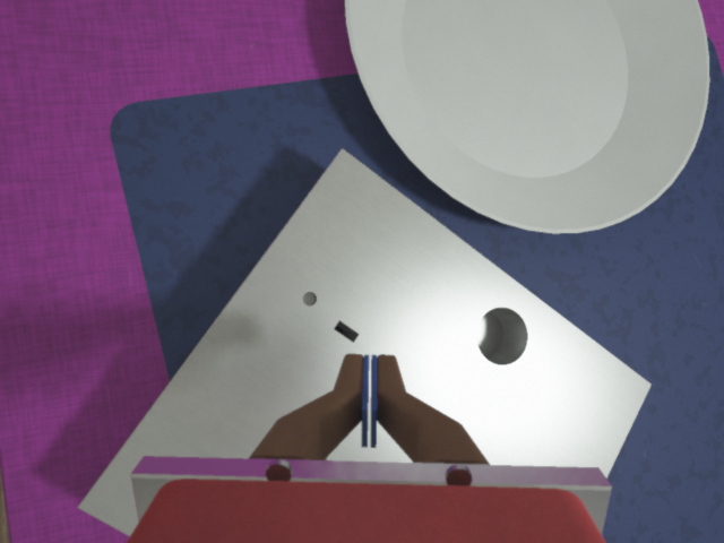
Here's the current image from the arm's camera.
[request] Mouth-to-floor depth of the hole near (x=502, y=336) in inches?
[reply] 0.9 inches
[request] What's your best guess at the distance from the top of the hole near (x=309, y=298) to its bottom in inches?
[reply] 0.3 inches
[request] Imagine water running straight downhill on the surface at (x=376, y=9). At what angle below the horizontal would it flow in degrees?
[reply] 33 degrees
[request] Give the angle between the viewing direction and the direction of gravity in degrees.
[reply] 14 degrees
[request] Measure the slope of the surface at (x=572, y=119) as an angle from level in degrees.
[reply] 0 degrees
